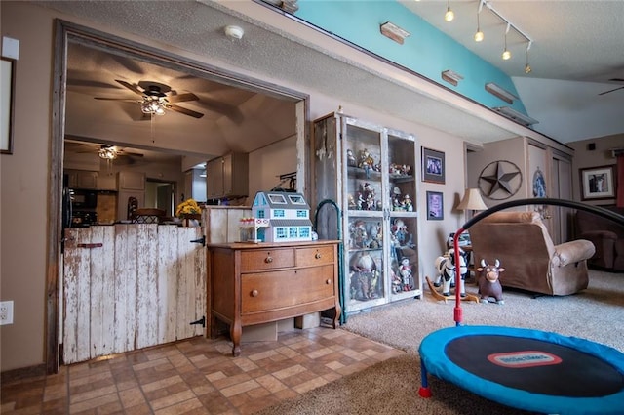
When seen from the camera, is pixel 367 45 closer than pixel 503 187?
Yes

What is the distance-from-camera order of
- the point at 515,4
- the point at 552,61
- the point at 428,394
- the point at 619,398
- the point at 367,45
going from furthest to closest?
the point at 552,61 → the point at 515,4 → the point at 367,45 → the point at 428,394 → the point at 619,398

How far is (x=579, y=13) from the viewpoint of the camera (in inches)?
135

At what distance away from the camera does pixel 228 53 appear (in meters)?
2.54

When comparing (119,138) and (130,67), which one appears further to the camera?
(119,138)

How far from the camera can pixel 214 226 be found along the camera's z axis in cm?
273

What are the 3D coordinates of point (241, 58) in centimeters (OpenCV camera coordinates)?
(-60, -127, 262)

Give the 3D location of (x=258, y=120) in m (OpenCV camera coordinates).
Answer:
(-0.83, -1.35, 4.81)

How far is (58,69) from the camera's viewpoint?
2.01 m

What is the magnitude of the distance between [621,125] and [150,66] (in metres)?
8.37

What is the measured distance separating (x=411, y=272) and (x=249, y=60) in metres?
2.95

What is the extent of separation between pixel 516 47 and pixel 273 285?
4.65 meters

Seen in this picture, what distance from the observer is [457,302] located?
6.63 feet

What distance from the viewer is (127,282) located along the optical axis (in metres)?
2.34

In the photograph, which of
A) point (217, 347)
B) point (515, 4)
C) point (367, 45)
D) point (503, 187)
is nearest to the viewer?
point (217, 347)

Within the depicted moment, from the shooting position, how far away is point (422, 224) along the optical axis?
14.7ft

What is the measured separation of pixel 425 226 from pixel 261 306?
10.0ft

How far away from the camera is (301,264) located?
2.55 meters

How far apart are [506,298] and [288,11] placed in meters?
3.85

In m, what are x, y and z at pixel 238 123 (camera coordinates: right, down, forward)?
(-1.24, -1.41, 5.20)

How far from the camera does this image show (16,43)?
191cm

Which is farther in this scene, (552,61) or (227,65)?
(552,61)

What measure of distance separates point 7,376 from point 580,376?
2.99 metres
